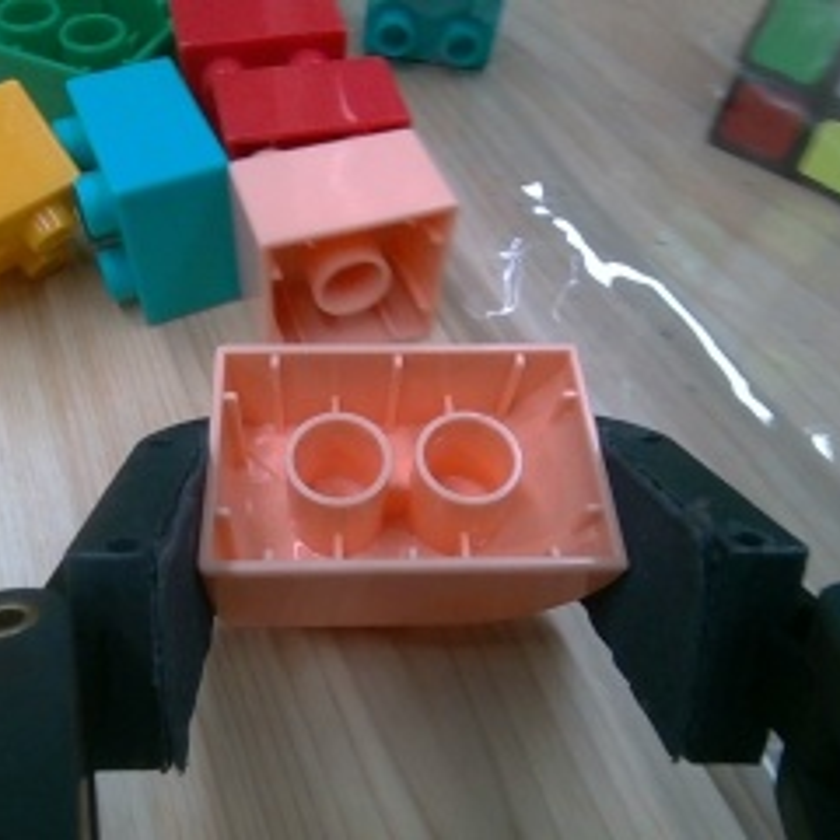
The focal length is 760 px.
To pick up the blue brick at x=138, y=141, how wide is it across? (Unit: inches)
0.9 in wide.
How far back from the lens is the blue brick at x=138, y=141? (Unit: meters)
Close to 0.121 m.
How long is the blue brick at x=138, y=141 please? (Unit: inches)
1.6 in end to end.
